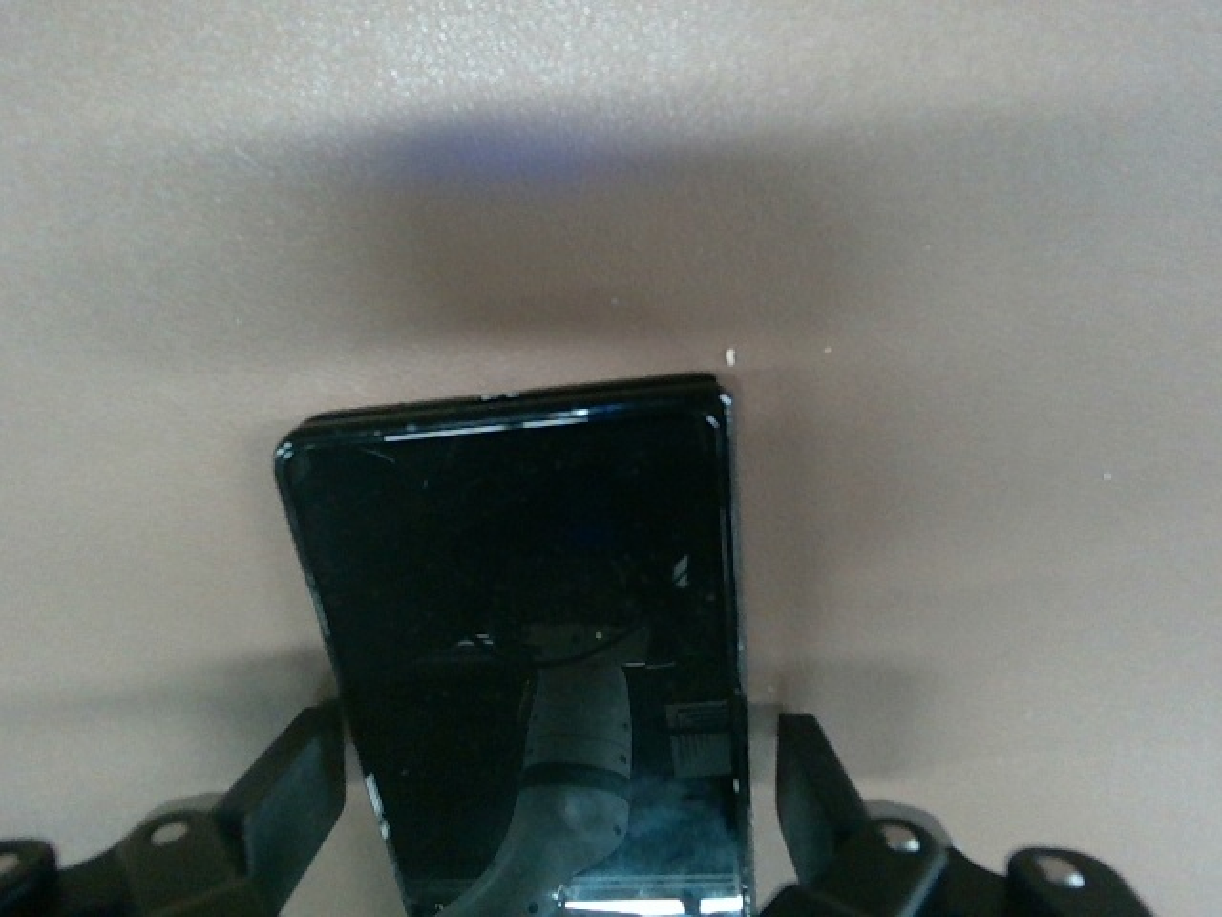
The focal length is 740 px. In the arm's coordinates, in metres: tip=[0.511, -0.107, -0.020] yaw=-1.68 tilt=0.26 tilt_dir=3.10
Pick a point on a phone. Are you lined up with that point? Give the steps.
Phone: pixel (520, 554)
Where the gripper would land: (567, 730)
Offset right in the image ≈ -0.005 m
Offset up in the image ≈ 0.057 m
Image right, in the arm's axes = (cos(yaw), sin(yaw)) = (cos(-1.68), sin(-1.68)) = (-0.109, -0.994)
Image up, in the arm's axes = (-sin(yaw), cos(yaw)) = (0.994, -0.109)
Move = offset right × image right + offset up × image up = -0.005 × (-0.109, -0.994) + 0.057 × (0.994, -0.109) = (0.057, -0.001) m
Goal = tip + move = (0.511, -0.107) + (0.057, -0.001) = (0.568, -0.108) m
Length of the move = √(0.057² + (-0.001)²) = 0.057 m
Lined up (within 0.02 m)? 0.057 ≥ 0.02, so no
